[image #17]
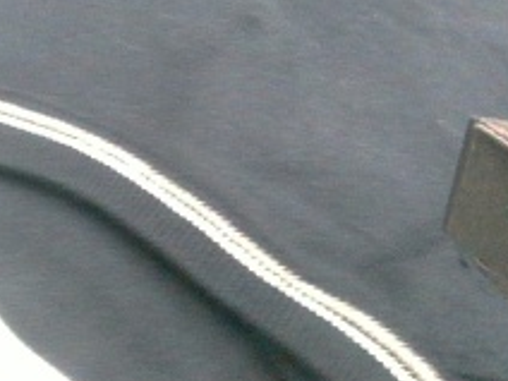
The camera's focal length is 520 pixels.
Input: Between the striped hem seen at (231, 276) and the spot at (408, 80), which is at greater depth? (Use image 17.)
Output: the spot at (408, 80)
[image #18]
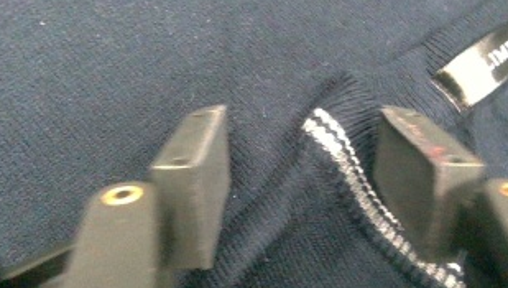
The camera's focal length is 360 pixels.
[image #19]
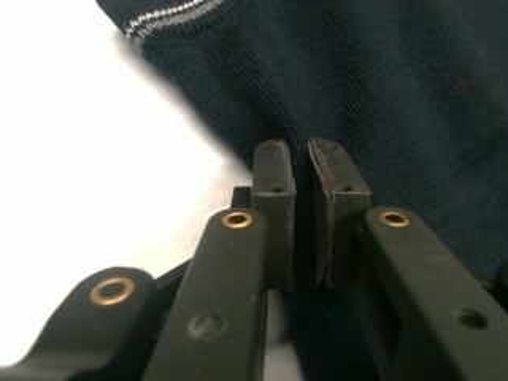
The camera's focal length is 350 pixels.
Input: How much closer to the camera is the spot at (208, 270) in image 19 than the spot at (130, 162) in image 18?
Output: 3.1 cm
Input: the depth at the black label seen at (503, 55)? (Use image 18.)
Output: about 12.0 cm
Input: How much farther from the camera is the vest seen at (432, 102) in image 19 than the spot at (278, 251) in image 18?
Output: 4.9 cm
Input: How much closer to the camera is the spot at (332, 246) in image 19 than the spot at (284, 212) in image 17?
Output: 9.1 cm
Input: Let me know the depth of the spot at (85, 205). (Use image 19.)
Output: about 10.9 cm
